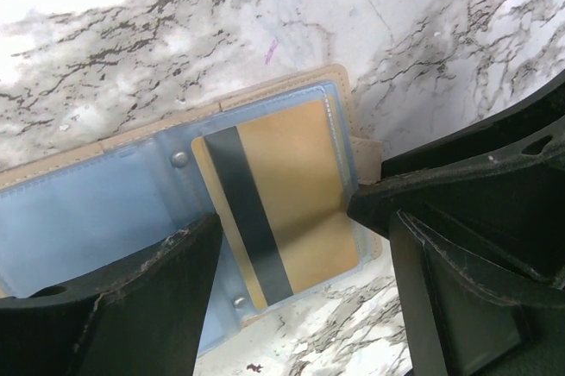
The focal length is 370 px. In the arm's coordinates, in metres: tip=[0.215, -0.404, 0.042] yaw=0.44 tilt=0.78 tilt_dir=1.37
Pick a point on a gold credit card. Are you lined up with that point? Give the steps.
Gold credit card: at (267, 159)
Spot straight below the gripper: (291, 208)
Error right in the image ~ -0.009 m
Error up in the image ~ 0.022 m
Image right, in the arm's axes = (cos(yaw), sin(yaw)) = (cos(0.44), sin(0.44)) = (0.905, 0.426)
Image up, in the arm's axes = (-sin(yaw), cos(yaw)) = (-0.426, 0.905)
Move = error right * image right + error up * image up = -0.009 * (0.905, 0.426) + 0.022 * (-0.426, 0.905) = (-0.018, 0.016) m
Goal = tip + move = (0.215, -0.404) + (-0.018, 0.016) = (0.197, -0.388) m
Distance to move = sqrt((-0.018)**2 + 0.016**2) = 0.024 m
Lined up (within 0.02 m)? 0.024 >= 0.02, so no
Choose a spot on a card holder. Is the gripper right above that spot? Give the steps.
Card holder: at (59, 216)
Spot straight below the gripper: (291, 208)
Error right in the image ~ -0.082 m
Error up in the image ~ 0.009 m, after correcting for the viewing angle (in raw pixels, the point is below the landing spot)
Image right, in the arm's axes = (cos(yaw), sin(yaw)) = (cos(0.44), sin(0.44)) = (0.905, 0.426)
Image up, in the arm's axes = (-sin(yaw), cos(yaw)) = (-0.426, 0.905)
Move = error right * image right + error up * image up = -0.082 * (0.905, 0.426) + 0.009 * (-0.426, 0.905) = (-0.078, -0.027) m
Goal = tip + move = (0.215, -0.404) + (-0.078, -0.027) = (0.137, -0.431) m
Distance to move = sqrt((-0.078)**2 + (-0.027)**2) = 0.083 m
Lined up (within 0.02 m)? 0.083 >= 0.02, so no
